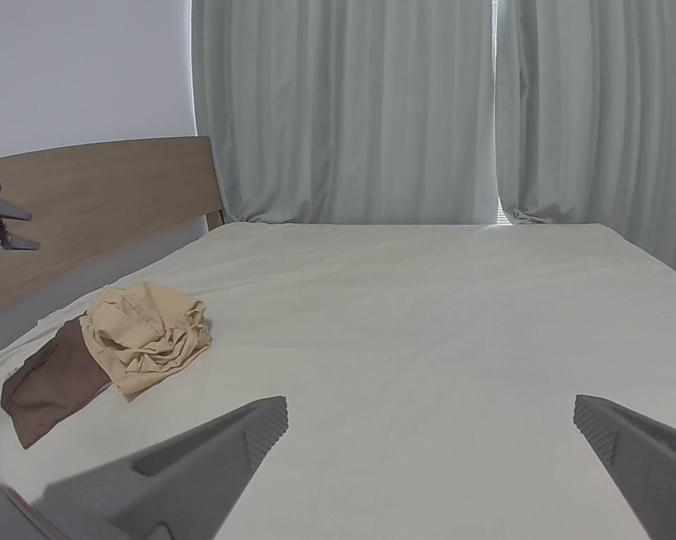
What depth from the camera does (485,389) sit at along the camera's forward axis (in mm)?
433

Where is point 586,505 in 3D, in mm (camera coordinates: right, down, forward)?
(247, 273, 222)

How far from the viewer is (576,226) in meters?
1.123

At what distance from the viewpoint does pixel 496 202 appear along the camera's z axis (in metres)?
1.281

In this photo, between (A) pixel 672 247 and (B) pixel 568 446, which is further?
(A) pixel 672 247

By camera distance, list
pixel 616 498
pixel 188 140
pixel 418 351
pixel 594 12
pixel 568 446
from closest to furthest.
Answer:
pixel 616 498 < pixel 568 446 < pixel 418 351 < pixel 594 12 < pixel 188 140

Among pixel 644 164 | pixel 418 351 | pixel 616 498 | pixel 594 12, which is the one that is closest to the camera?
pixel 616 498

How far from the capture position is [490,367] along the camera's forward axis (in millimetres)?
474

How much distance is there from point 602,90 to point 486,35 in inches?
23.23

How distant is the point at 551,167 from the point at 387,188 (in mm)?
767

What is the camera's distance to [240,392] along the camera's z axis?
53.2cm

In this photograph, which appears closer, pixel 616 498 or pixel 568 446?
pixel 616 498

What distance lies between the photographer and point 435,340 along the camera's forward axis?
1.886ft

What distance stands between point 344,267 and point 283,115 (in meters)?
0.909

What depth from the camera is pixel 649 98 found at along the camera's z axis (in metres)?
0.788

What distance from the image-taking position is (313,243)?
1.261 metres

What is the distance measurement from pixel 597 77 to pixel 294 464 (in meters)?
1.653

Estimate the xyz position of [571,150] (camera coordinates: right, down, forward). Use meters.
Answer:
(0.994, -0.526, 1.036)

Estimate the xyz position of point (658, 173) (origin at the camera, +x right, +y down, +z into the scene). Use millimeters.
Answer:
(1435, -437, 885)

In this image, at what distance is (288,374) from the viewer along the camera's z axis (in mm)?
559

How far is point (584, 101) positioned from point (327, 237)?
50.46 inches

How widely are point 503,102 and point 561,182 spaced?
449mm

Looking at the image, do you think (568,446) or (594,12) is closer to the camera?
(568,446)
